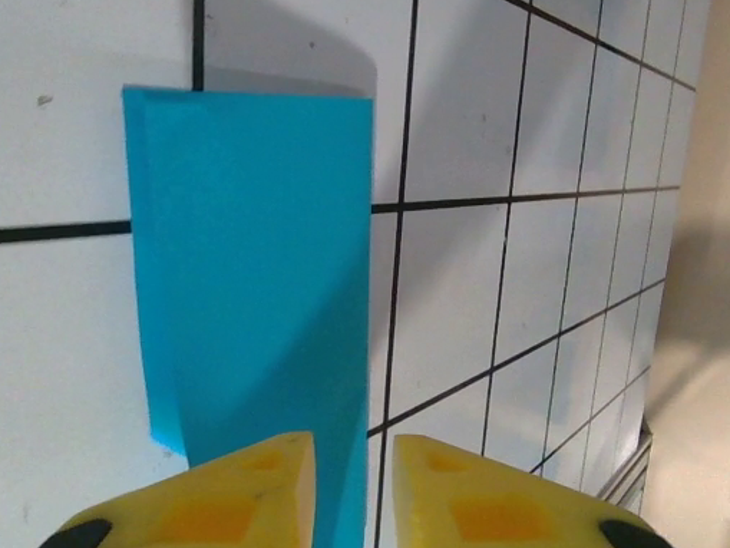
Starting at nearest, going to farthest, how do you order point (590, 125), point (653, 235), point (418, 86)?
point (418, 86)
point (590, 125)
point (653, 235)

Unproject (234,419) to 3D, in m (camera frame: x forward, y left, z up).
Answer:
(0.177, 0.041, -0.045)

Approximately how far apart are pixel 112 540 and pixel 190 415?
105 millimetres

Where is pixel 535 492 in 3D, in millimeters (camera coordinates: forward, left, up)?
(72, -21, -27)

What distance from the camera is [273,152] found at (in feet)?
0.568

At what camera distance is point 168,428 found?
16.3cm

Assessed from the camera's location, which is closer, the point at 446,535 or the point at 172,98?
the point at 446,535

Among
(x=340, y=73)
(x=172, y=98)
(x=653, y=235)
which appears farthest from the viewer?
(x=653, y=235)

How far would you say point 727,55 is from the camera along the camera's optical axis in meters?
0.625

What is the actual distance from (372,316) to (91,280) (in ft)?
0.399

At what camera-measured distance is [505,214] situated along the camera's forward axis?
0.314 m

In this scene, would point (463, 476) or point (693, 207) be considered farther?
point (693, 207)

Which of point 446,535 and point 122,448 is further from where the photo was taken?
point 122,448

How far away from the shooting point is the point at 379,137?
0.220 meters

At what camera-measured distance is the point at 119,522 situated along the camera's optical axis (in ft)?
0.210

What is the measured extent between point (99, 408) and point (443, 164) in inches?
6.86

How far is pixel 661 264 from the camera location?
612 millimetres

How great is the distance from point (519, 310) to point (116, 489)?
0.838ft

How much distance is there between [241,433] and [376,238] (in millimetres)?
94

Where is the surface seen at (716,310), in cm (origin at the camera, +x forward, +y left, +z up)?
(66.6, -40.5, -4.2)

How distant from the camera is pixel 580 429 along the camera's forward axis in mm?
493

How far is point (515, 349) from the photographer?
35.8 centimetres

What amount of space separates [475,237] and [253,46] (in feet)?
0.533
